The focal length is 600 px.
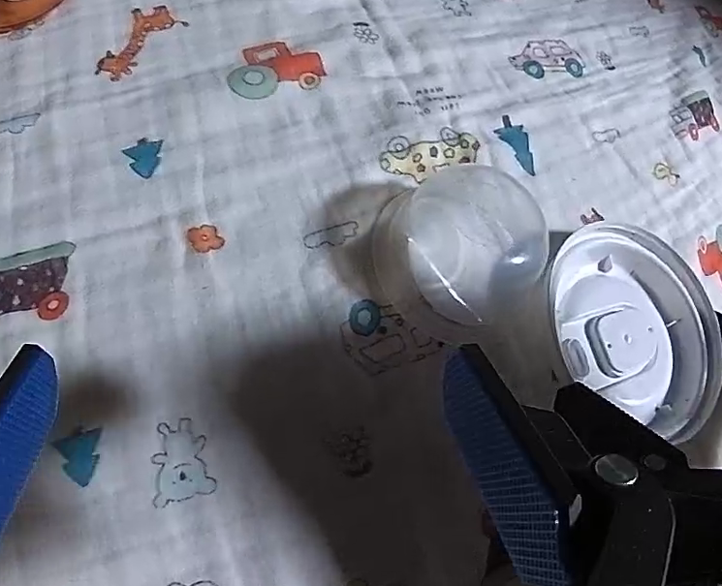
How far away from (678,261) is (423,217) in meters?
0.12

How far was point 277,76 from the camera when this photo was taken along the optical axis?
242 mm

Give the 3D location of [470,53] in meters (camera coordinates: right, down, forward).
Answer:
(0.059, -0.118, 0.282)

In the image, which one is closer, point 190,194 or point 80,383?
point 80,383

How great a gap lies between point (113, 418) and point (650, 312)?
21.5cm

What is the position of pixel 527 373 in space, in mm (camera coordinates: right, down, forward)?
(62, 31, 216)

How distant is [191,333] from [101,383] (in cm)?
3.4

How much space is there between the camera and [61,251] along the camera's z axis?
0.19 m

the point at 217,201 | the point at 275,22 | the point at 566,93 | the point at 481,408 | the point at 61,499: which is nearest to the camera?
the point at 481,408

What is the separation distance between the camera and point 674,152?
0.29m

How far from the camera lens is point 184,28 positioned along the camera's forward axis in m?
0.24

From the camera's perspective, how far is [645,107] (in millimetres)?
304

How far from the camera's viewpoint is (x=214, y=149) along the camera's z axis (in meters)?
0.22

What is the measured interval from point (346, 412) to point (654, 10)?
363 millimetres

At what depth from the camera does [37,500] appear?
15.5 cm

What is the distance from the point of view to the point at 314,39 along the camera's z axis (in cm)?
25.9

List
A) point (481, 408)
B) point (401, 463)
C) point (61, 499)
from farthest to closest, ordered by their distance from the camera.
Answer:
point (401, 463) > point (61, 499) > point (481, 408)

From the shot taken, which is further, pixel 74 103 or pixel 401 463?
pixel 74 103

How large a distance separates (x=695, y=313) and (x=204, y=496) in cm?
20.6

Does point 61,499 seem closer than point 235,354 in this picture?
Yes

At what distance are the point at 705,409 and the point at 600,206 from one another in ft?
0.34

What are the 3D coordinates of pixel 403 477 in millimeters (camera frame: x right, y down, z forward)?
(15, 60, 190)

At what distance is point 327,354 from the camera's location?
20.0cm
